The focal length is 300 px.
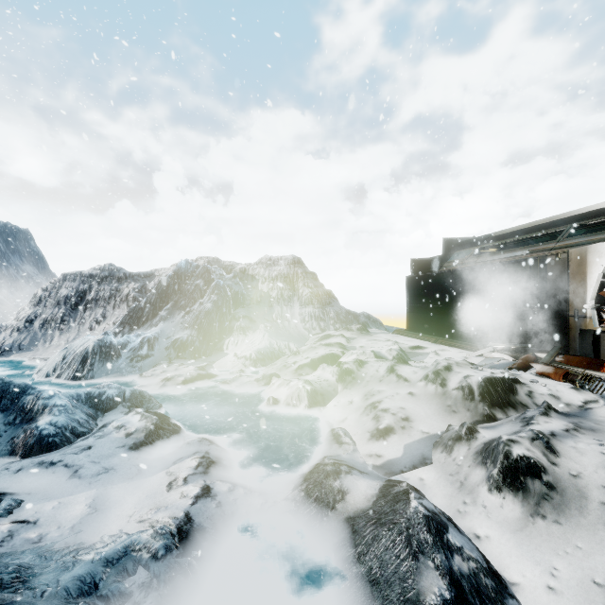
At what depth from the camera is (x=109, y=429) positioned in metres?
5.93

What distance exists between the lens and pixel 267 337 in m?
14.5

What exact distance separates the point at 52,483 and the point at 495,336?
11.5 m

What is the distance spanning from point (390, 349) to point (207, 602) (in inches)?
298

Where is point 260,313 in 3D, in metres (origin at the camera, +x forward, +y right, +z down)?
(17.08, -2.37, 0.61)

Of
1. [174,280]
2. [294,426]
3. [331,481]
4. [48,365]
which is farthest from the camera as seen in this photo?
[174,280]

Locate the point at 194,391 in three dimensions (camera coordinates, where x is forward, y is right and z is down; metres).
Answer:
(9.40, -3.36, 2.78)

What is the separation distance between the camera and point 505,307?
31.1ft

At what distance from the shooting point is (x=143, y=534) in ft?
11.1

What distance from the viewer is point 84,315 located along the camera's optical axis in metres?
17.9

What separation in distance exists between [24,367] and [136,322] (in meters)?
4.69

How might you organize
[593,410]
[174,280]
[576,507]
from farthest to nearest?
1. [174,280]
2. [593,410]
3. [576,507]

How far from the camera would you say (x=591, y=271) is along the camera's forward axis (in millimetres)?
6730

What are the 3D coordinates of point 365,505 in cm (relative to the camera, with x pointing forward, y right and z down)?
(378, 79, 253)

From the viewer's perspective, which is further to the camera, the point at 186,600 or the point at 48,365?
the point at 48,365

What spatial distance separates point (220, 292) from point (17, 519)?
43.9ft

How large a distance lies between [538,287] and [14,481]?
39.3ft

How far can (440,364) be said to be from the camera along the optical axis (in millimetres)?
6723

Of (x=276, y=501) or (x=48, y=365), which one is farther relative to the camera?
(x=48, y=365)

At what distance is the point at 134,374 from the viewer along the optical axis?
11109 millimetres

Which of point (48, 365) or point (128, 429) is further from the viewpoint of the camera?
point (48, 365)

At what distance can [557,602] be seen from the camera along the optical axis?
2.61 metres

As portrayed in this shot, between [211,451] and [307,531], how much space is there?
2.40 m
